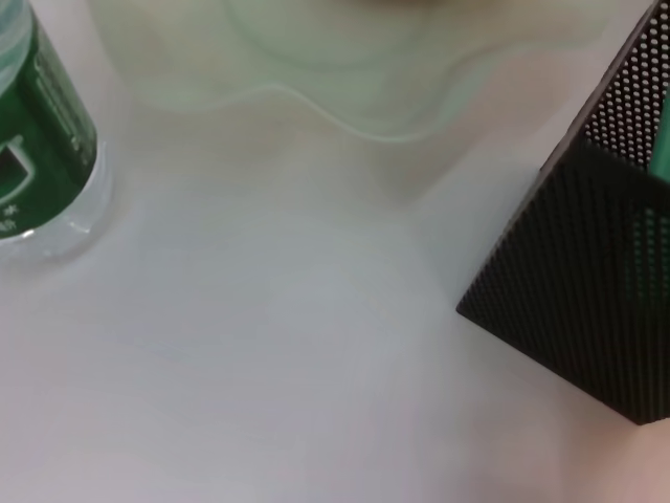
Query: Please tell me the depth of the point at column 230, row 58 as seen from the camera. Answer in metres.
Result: 0.253 m
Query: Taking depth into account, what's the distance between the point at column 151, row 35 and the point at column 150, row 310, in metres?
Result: 0.115 m
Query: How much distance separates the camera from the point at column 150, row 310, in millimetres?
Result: 214 mm
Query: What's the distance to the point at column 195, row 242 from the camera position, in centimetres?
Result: 22.4 cm
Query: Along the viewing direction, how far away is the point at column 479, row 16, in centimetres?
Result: 26.8 cm
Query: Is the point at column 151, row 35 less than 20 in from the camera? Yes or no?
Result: Yes
